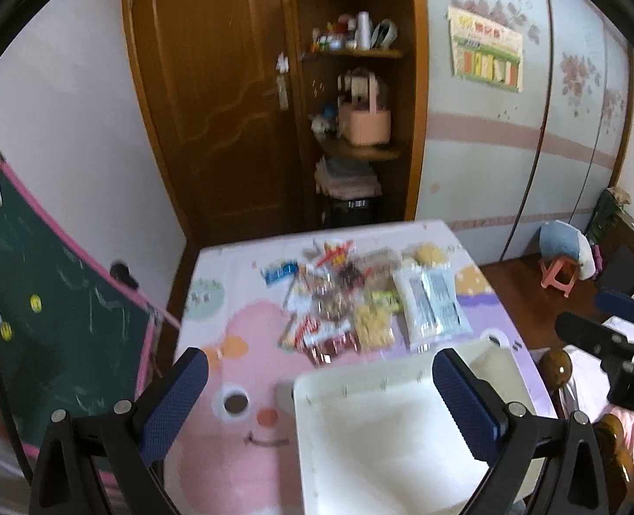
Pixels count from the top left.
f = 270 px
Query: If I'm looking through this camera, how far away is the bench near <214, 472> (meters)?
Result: 0.279
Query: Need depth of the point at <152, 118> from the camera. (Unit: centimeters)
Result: 117.4
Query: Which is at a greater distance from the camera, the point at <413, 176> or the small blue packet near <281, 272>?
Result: point at <413, 176>
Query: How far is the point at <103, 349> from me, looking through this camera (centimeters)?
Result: 45.8
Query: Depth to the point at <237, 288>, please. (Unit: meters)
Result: 0.559
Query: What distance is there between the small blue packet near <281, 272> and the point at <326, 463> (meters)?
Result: 0.386
